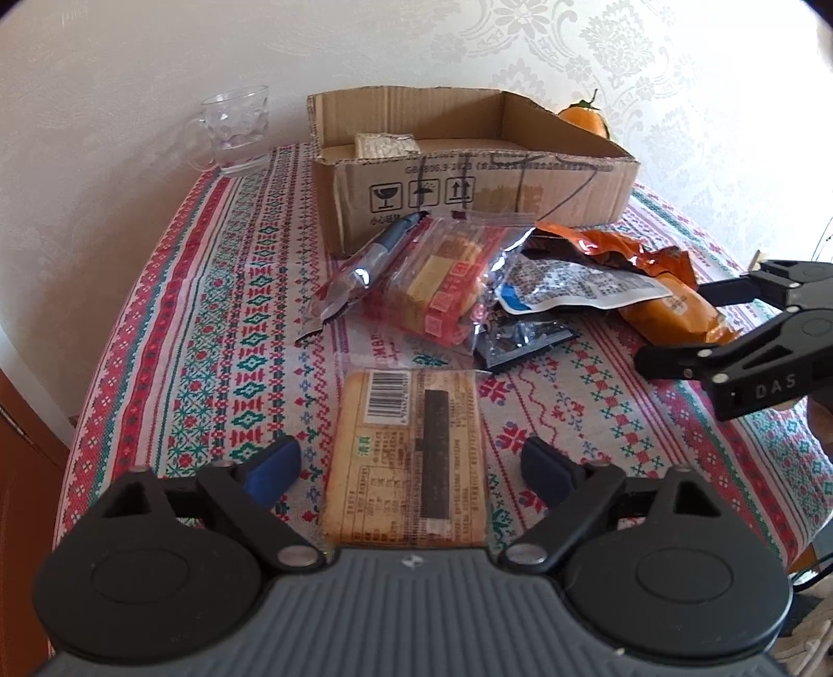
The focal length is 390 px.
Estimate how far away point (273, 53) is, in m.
0.345
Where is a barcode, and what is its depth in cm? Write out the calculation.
Position in the image: (389, 393)
Edge pixels: (367, 396), (409, 398)
Span in the image = √((409 − 367)² + (398 − 396)²) = 42 px
Physical span ≈ 1.7 cm
Distance = focal length × physical span / span in the image = 390 × 1.7 / 42 = 15.8 cm
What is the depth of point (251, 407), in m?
0.174
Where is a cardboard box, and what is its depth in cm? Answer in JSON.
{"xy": [493, 151], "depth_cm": 22.1}
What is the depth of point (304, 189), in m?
0.344
